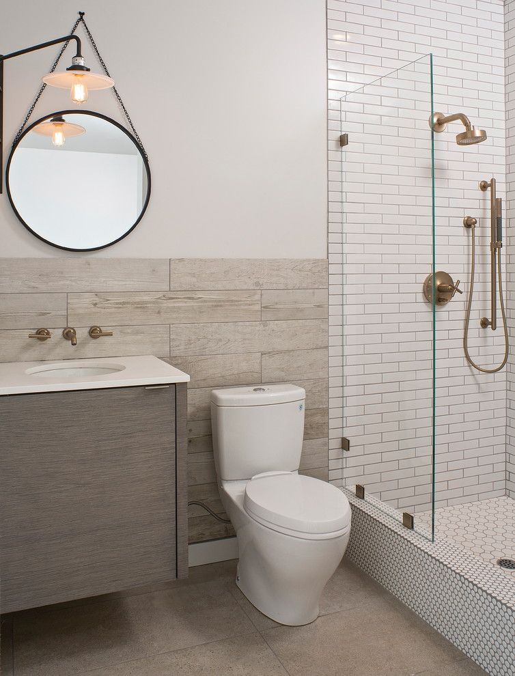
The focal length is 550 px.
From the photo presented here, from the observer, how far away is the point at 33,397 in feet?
5.55

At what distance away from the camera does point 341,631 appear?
2.01m

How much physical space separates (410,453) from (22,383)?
151 cm

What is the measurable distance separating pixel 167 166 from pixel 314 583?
5.76ft

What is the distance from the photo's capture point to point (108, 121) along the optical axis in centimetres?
226

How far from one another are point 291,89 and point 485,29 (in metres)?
1.28

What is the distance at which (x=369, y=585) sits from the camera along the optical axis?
2346 millimetres

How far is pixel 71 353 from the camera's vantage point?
7.39 feet

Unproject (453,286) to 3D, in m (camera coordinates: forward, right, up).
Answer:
(2.77, 0.98, 0.26)

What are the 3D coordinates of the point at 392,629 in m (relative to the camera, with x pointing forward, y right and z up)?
(2.03, 0.49, -1.07)

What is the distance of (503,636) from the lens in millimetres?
1730

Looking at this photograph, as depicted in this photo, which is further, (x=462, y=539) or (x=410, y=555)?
(x=462, y=539)

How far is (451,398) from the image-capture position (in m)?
2.95

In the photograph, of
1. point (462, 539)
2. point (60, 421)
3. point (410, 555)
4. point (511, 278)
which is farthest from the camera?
point (511, 278)

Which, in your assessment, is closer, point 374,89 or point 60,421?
point 60,421

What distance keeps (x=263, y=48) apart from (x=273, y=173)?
55 cm

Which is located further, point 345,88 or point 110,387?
point 345,88

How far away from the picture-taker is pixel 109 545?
1809 millimetres

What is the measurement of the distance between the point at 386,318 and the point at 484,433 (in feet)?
3.68

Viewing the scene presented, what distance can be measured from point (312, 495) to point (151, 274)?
1120 mm

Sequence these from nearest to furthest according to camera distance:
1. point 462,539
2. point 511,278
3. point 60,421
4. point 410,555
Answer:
point 60,421 < point 410,555 < point 462,539 < point 511,278

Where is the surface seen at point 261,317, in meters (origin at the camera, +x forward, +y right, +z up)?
(2.58, 0.02, 0.09)

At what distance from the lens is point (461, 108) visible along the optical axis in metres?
2.97
